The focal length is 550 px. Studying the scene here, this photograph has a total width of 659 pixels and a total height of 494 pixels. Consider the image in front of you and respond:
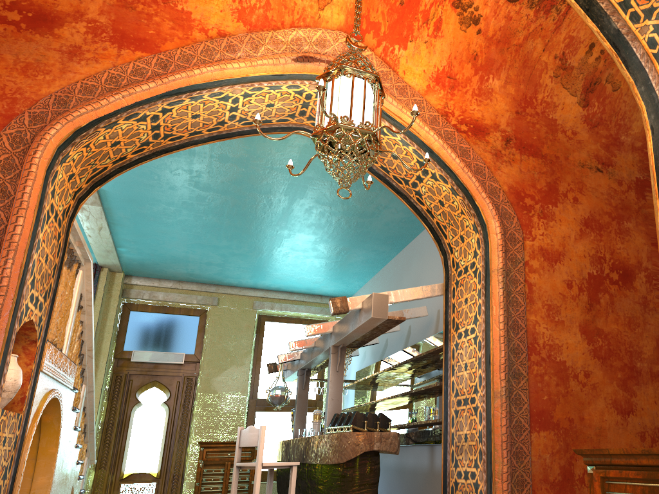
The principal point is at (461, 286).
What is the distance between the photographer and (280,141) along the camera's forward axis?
6235mm

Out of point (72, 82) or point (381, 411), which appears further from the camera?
point (381, 411)

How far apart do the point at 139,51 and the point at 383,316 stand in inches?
121

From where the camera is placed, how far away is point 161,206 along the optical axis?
7818mm

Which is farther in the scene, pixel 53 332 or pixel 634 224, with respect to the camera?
pixel 634 224

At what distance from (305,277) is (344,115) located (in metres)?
7.81

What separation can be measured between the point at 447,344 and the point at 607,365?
1.69 m

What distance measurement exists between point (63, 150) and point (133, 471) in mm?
8234

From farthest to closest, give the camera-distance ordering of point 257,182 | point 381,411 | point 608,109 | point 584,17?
point 381,411 → point 257,182 → point 608,109 → point 584,17

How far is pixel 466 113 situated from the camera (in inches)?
220

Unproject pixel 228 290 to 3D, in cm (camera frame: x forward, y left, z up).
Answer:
(1150, 490, -9)

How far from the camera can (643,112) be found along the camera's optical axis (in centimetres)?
360

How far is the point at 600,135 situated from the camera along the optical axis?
631 cm

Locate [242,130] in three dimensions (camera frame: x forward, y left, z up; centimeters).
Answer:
(556, 225, 158)

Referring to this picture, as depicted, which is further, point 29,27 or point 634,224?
point 634,224

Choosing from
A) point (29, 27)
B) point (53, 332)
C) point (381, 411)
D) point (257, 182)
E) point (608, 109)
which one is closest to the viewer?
point (29, 27)

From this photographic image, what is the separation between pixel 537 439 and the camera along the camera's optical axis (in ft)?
16.4

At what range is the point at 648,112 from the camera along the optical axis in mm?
3558

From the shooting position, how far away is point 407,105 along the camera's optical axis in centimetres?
526

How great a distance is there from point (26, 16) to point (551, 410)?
5275mm

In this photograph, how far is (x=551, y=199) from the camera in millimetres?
5814

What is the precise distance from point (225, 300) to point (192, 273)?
1.04 meters

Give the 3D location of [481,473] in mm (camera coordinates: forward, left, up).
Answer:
(4944, -210, -1692)
